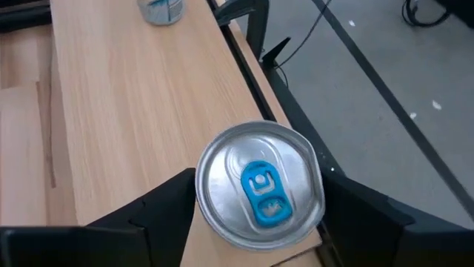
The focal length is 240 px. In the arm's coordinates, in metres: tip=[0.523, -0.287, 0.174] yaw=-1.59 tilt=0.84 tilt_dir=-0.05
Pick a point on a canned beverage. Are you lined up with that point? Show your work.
Canned beverage: at (258, 193)
Where the gripper would land if it went straight down: (259, 176)
Offset right in the image ≈ -0.003 m
Offset up in the image ≈ -0.011 m
Image right, in the arm's axes = (cos(yaw), sin(yaw)) = (cos(-1.59), sin(-1.59)) = (-0.019, -1.000)
Image up, in the arm's axes = (-sin(yaw), cos(yaw)) = (1.000, -0.019)
Move = offset right × image right + offset up × image up = -0.003 × (-0.019, -1.000) + (-0.011) × (1.000, -0.019) = (-0.011, 0.003) m
Goal = tip + move = (0.523, -0.287) + (-0.011, 0.003) = (0.512, -0.284) m
Length of the move = √((-0.011)² + 0.003²) = 0.011 m
Lined up (within 0.02 m)? 0.011 < 0.02, so yes
